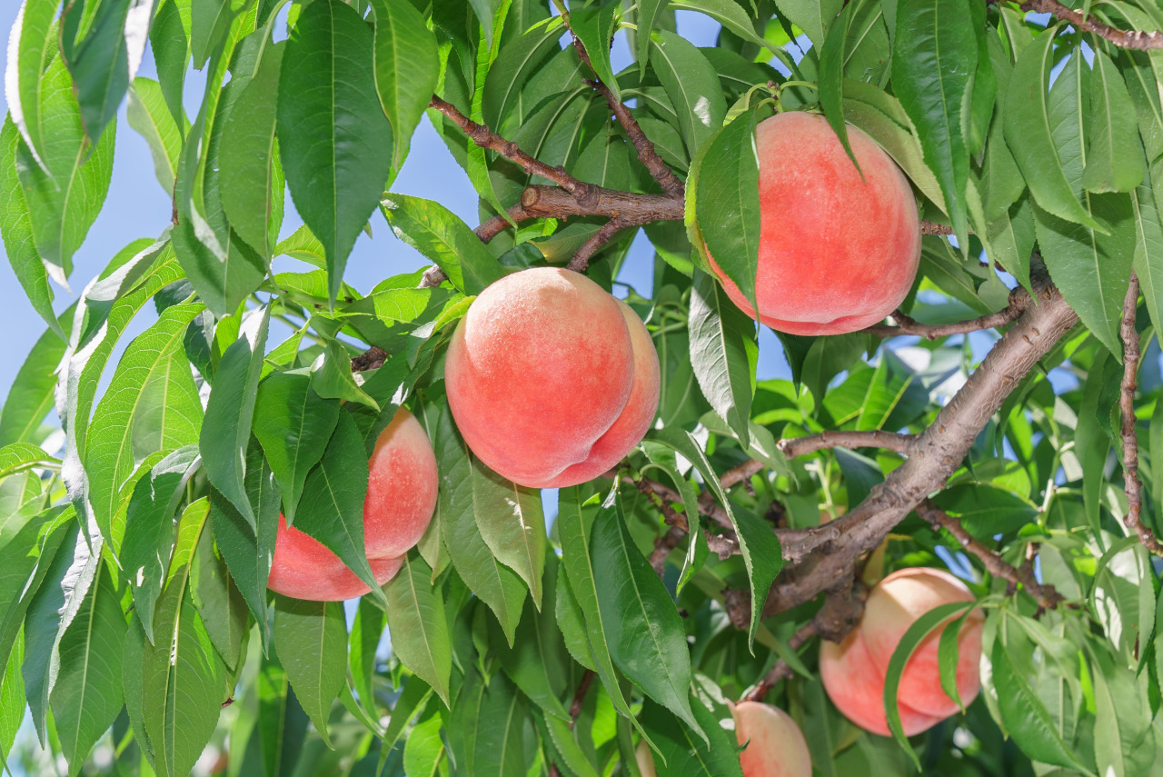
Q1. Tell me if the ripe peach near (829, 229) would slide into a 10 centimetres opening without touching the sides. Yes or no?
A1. Yes.

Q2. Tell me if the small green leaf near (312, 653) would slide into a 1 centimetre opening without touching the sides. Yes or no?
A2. No.

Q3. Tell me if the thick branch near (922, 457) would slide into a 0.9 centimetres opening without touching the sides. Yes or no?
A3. No.

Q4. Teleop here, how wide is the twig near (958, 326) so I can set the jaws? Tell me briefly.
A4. A gripper closing on the twig near (958, 326) needs an opening of about 0.5 centimetres.

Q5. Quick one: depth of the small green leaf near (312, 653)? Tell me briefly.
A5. The camera sees the small green leaf near (312, 653) at a depth of 55.0 centimetres.

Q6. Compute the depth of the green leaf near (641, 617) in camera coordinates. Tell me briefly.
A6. The estimated depth of the green leaf near (641, 617) from the camera is 52.8 centimetres.

